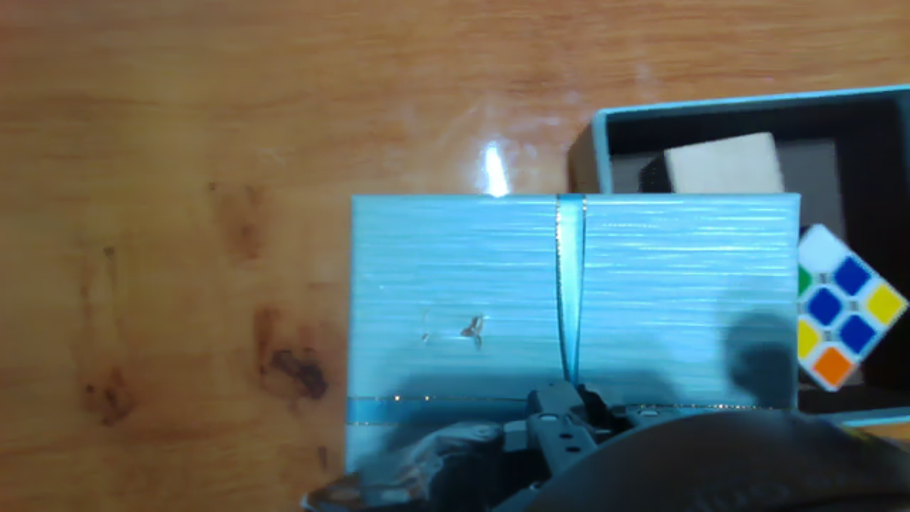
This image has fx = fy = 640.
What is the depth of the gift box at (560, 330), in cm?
17.4
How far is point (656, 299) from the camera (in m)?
0.175
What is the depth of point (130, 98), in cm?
35.4
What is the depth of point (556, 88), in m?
0.354
